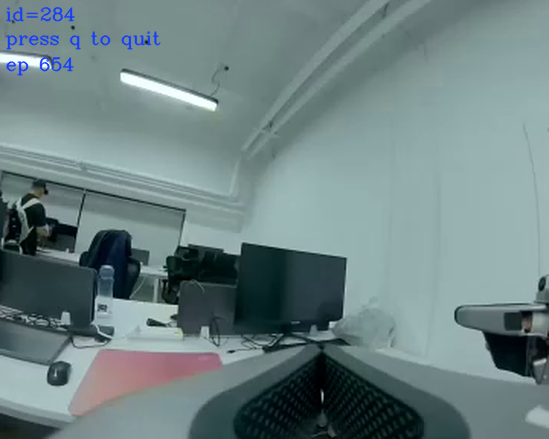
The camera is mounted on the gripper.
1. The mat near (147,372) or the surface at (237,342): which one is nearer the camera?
mat near (147,372)
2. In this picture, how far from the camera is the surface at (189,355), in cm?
79.2
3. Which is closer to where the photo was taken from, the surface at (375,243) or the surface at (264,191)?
surface at (375,243)
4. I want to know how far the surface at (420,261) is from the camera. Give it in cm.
103.7
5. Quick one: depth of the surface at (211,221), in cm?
409.8
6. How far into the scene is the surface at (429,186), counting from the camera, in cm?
107.6
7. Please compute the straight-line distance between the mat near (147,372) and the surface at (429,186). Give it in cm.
149.0
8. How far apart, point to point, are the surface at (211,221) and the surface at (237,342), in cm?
328.4
